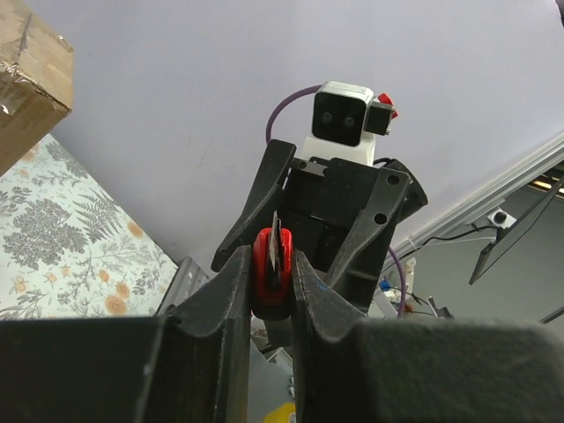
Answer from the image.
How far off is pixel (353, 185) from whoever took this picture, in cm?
Approx. 25.6 centimeters.
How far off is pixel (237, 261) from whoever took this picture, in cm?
Approx. 12.4 centimeters.
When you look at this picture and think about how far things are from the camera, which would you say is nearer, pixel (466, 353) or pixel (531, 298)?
Pixel (466, 353).
